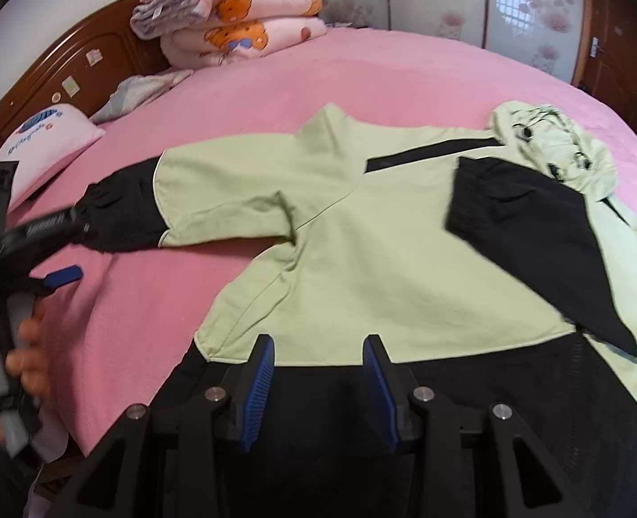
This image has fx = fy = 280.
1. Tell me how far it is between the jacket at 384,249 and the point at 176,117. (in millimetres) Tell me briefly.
approx 561 millimeters
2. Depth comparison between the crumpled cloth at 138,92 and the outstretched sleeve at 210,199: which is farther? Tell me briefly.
The more distant is the crumpled cloth.
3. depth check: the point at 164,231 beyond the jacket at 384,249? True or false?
True.
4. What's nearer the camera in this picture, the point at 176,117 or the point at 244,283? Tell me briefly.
Pretty sure it's the point at 244,283.
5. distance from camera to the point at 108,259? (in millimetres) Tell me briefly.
That's 260 millimeters.
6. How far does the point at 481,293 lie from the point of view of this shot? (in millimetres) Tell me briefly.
Estimated at 174 millimeters.
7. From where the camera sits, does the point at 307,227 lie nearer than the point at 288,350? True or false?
False.
